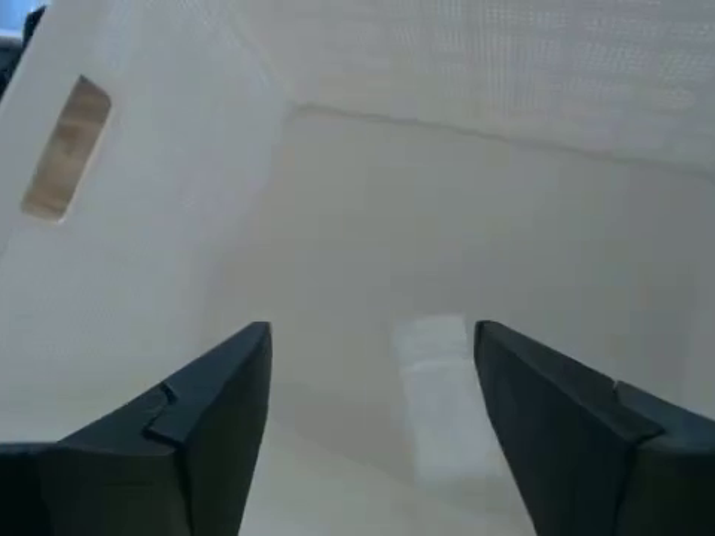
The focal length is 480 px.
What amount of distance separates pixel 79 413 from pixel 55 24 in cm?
20.5

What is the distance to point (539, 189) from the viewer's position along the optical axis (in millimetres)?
339

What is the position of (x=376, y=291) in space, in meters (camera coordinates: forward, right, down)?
(0.360, 0.013, 0.017)

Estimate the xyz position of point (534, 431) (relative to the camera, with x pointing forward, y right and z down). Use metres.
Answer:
(0.083, 0.030, 0.028)

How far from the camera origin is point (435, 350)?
33.8 centimetres

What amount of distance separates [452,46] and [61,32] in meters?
0.204

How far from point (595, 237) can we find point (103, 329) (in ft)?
1.029

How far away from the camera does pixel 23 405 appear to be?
0.790ft

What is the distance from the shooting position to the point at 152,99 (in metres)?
0.267

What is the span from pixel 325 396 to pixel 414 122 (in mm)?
216

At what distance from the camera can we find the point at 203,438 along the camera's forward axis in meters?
0.064

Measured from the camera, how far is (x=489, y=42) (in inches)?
10.45

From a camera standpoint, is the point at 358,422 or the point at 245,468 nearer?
the point at 245,468

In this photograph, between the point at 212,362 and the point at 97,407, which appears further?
the point at 97,407

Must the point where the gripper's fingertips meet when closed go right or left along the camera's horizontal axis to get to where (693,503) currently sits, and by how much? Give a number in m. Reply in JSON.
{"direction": "right", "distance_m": 0.029}

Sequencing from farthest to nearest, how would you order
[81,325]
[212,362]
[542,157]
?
[542,157], [81,325], [212,362]

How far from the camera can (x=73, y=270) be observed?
25.2 cm

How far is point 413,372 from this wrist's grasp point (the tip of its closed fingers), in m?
0.238

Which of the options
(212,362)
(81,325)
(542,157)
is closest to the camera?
(212,362)

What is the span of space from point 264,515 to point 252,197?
239 millimetres

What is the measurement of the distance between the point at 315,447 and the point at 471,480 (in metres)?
0.111

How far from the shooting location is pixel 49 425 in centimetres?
24.7

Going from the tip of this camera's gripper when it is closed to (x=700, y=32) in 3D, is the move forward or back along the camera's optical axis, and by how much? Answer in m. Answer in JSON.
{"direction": "forward", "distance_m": 0.105}

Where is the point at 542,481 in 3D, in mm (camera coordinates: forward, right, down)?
(81, 31, 36)

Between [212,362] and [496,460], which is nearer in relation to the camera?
[212,362]

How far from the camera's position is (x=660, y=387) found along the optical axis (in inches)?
11.51

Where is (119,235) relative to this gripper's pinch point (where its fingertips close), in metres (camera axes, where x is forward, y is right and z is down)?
(0.162, -0.142, -0.037)
